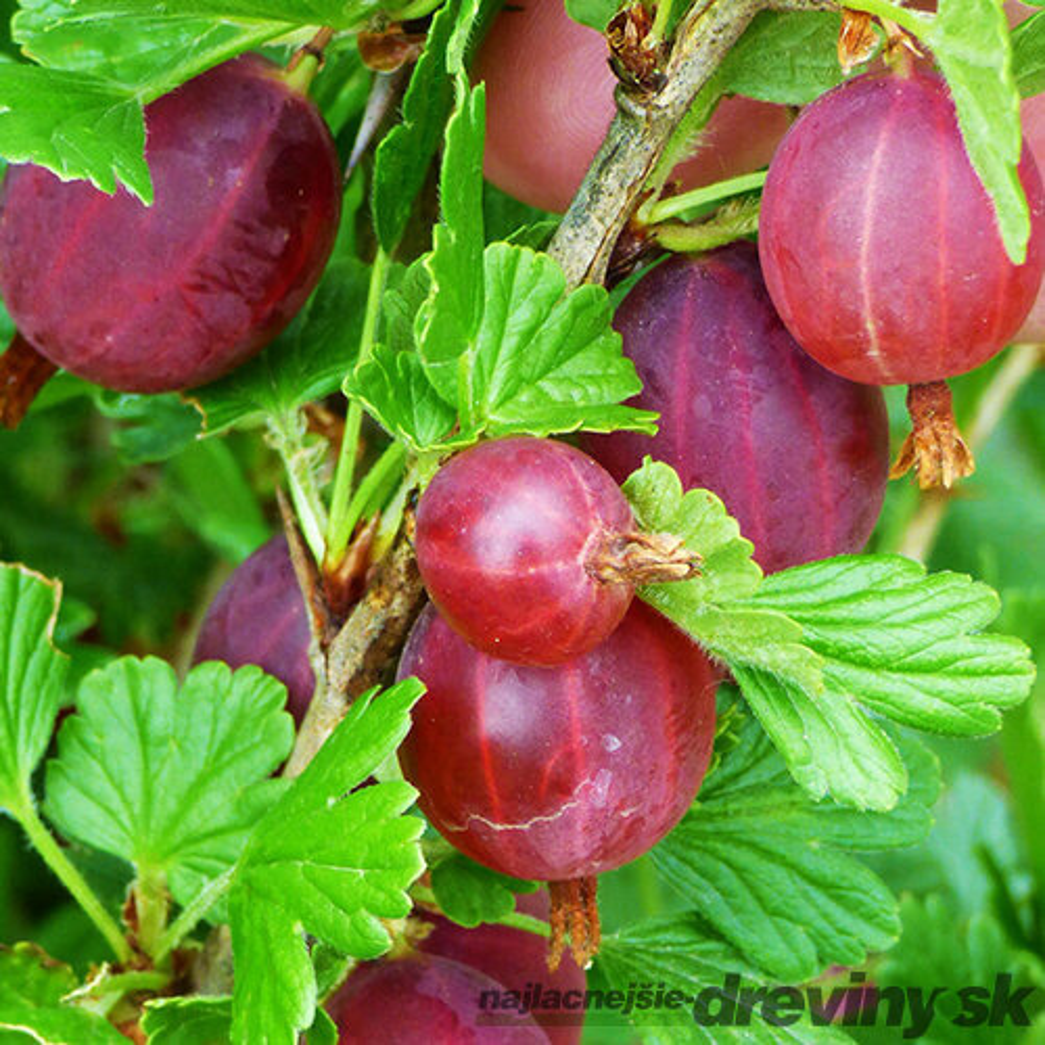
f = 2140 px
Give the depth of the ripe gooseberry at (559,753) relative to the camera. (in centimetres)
The camera is 13.6 cm from the ripe gooseberry at (559,753).

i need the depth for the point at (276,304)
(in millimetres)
Around 163 mm.

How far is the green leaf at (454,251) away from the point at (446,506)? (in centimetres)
Approximately 1.6 cm.

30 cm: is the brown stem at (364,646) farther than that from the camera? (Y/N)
N

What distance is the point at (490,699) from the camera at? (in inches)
The point at (490,699) sits about 5.4 in away.

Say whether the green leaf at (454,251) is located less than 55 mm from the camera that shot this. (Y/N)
N

